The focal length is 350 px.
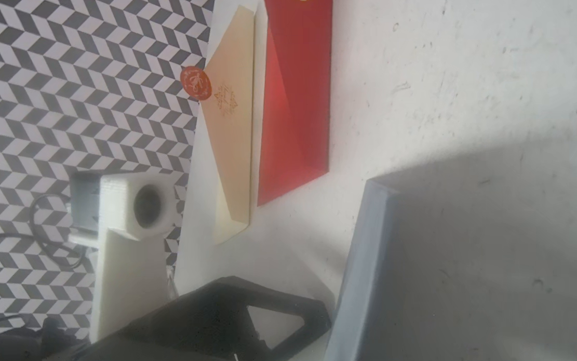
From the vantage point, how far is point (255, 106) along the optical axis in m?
0.324

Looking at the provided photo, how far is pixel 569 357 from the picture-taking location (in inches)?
3.51

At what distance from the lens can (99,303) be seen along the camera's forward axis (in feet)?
0.505

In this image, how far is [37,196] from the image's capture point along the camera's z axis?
1.709ft

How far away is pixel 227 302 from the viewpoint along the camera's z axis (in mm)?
191

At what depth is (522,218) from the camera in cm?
10.7

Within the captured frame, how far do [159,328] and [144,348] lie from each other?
0.068ft

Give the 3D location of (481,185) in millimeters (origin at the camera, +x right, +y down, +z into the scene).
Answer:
(65, 2, 121)

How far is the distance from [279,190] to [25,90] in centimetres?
46.6

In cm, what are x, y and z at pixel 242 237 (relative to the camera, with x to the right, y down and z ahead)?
(-4.0, 4.9, 30.4)

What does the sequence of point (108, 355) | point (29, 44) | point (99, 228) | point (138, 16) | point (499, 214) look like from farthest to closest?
point (138, 16)
point (29, 44)
point (99, 228)
point (108, 355)
point (499, 214)

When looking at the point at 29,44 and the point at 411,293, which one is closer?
the point at 411,293

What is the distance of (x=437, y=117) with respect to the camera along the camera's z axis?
0.466 feet

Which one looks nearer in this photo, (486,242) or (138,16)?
(486,242)

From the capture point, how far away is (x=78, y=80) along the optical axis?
53.5cm

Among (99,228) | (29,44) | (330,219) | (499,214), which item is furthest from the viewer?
(29,44)

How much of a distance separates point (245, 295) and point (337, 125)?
0.103 meters

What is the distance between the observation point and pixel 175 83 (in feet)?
1.973

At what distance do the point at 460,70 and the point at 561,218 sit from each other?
6.2 cm

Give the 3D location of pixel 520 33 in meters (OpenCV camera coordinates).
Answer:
(0.074, -0.043, 0.120)

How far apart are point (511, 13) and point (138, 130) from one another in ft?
1.844

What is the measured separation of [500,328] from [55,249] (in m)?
0.622

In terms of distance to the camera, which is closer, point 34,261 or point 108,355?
point 108,355
